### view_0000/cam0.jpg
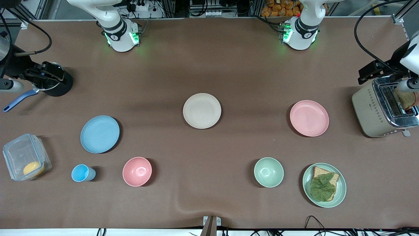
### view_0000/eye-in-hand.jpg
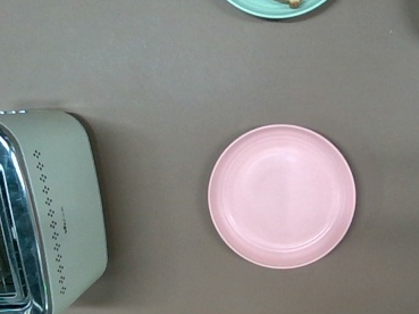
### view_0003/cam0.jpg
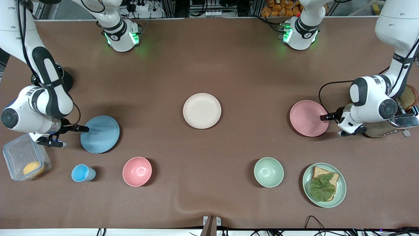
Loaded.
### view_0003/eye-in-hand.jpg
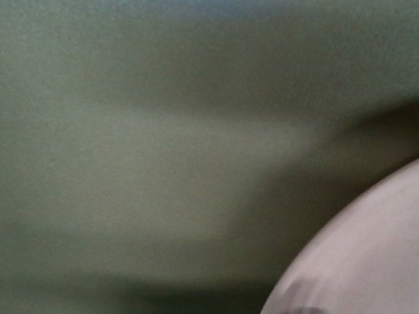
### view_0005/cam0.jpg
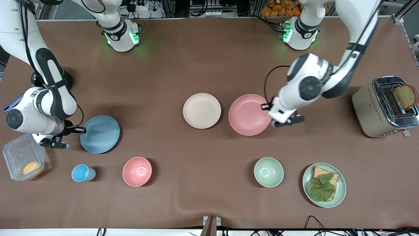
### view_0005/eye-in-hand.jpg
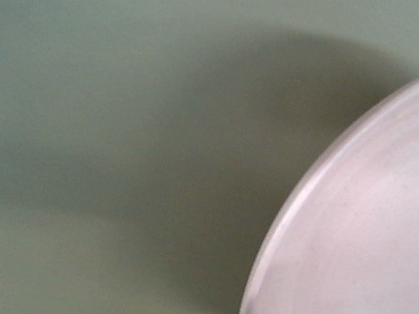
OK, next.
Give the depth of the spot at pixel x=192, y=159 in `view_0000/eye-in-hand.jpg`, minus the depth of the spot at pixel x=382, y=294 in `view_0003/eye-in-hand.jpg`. 47.9 cm
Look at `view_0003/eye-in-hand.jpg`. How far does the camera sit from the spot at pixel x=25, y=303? Roughly 16.5 cm
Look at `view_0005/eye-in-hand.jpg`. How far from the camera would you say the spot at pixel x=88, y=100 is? Roughly 28.0 cm
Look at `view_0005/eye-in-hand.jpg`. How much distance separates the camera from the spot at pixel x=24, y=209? Roughly 30.7 cm
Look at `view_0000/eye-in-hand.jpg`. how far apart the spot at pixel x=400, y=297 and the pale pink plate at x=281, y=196 Roughly 22.8 cm
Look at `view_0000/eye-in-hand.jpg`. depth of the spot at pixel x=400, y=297 Roughly 59.1 cm
